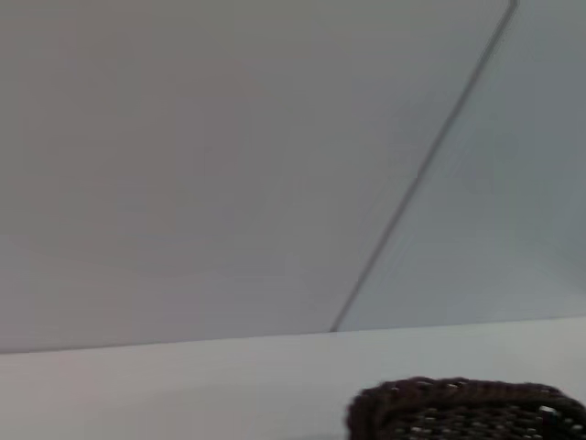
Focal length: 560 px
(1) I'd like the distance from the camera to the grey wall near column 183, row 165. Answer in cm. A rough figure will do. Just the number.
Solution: 33
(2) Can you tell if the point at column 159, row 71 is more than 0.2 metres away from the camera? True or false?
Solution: true
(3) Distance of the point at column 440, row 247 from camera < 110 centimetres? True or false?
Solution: true
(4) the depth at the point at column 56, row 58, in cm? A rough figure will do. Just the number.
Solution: 26
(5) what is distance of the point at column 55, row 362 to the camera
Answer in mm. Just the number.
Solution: 363
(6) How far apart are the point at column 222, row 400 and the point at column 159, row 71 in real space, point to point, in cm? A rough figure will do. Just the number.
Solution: 23
